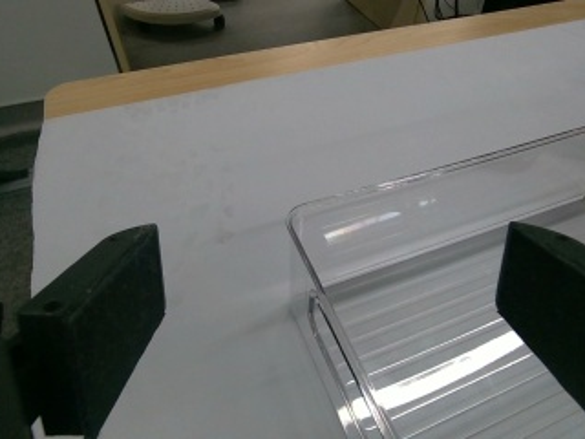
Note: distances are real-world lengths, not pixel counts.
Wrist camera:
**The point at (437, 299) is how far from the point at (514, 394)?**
0.061 m.

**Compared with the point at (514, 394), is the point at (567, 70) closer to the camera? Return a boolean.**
False

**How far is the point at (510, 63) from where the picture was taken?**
0.433 m.

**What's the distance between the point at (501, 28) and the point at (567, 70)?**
0.145 m.

